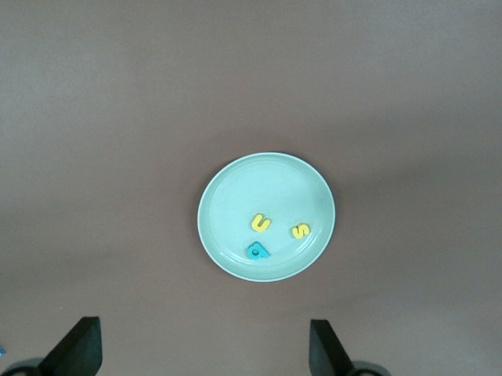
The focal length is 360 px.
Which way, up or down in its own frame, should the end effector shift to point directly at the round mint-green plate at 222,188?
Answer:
Up.
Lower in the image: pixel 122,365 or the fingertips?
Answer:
Pixel 122,365.
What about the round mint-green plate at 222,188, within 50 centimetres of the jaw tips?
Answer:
Yes.
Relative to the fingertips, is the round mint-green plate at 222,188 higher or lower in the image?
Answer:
Higher.
